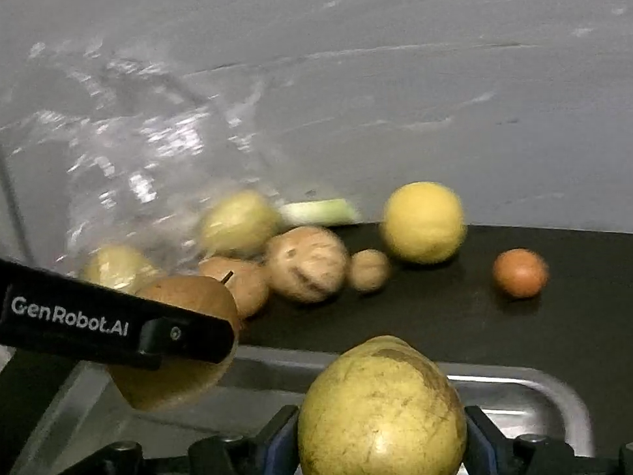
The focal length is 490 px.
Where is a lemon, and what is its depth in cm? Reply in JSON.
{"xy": [421, 228], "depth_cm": 32.6}
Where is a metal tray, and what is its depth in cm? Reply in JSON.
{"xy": [88, 416], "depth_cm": 26.9}
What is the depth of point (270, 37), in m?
0.315
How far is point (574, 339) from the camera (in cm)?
28.5
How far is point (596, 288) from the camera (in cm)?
31.6
